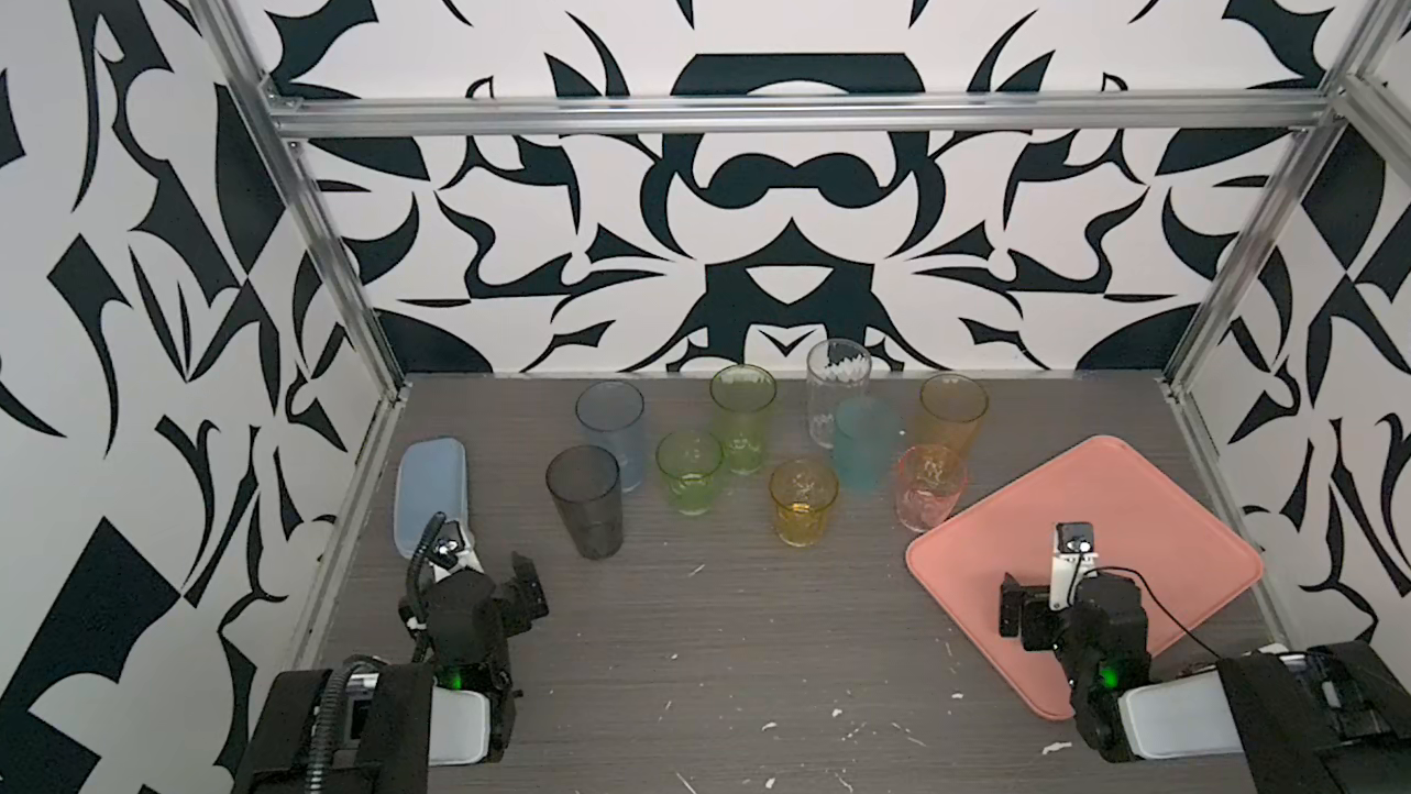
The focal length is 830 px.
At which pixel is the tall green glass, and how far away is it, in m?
(742, 395), 1.039 m
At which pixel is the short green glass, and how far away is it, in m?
(683, 453), 1.028 m
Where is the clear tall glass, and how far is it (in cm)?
(837, 367), 118.5 cm
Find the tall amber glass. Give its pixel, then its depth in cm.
(952, 407), 102.3 cm
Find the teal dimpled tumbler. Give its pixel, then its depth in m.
(868, 438), 1.069 m
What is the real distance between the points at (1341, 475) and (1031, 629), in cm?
41.7
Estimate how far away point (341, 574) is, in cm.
108.7
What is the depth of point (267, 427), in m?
0.977
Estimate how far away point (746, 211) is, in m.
1.086
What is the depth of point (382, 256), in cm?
112.5
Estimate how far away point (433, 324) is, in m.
1.215
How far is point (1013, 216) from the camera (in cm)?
109.2
